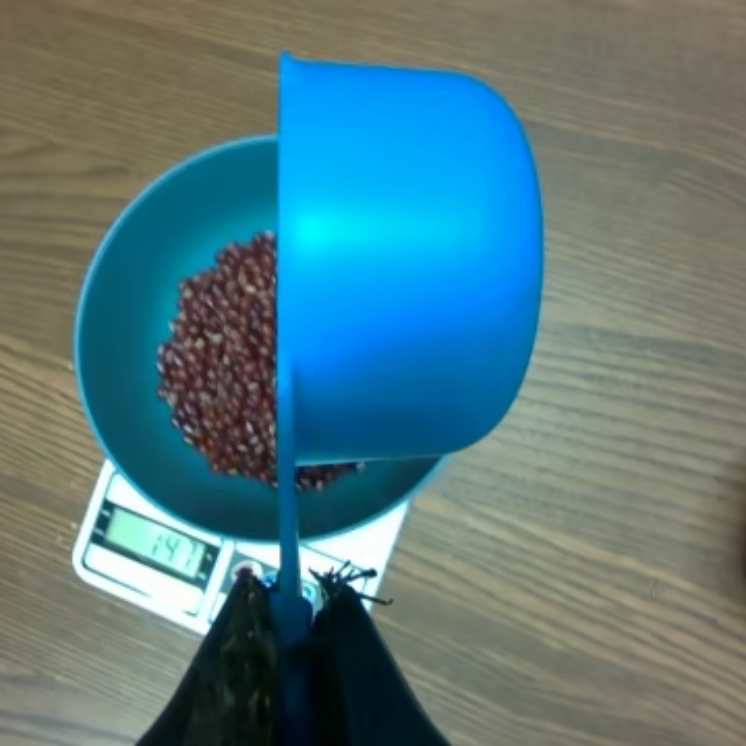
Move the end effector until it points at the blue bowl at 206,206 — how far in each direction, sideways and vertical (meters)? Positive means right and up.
[-0.052, +0.011]
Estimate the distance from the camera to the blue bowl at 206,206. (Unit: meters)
0.312
